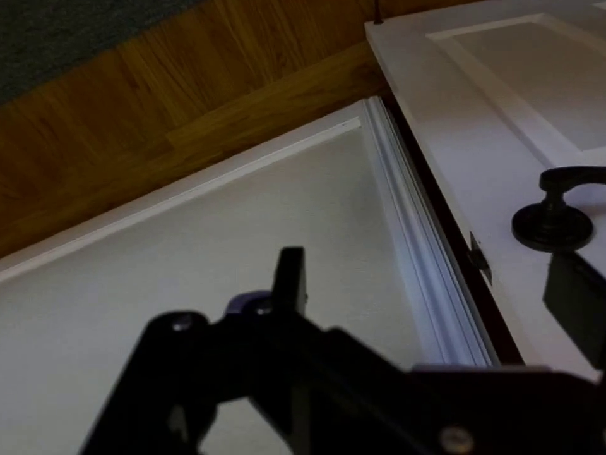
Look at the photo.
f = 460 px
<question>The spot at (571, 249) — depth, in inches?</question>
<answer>Approximately 14.2 inches.</answer>
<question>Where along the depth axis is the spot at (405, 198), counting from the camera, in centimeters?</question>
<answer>Approximately 82.1 centimeters.</answer>
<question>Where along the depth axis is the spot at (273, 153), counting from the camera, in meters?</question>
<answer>Approximately 1.251 meters.</answer>
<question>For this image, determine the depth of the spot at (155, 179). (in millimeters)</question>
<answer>Approximately 1414 millimeters.</answer>
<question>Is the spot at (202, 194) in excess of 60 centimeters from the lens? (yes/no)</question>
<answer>Yes.</answer>
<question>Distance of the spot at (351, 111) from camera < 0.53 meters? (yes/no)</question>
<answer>No.</answer>
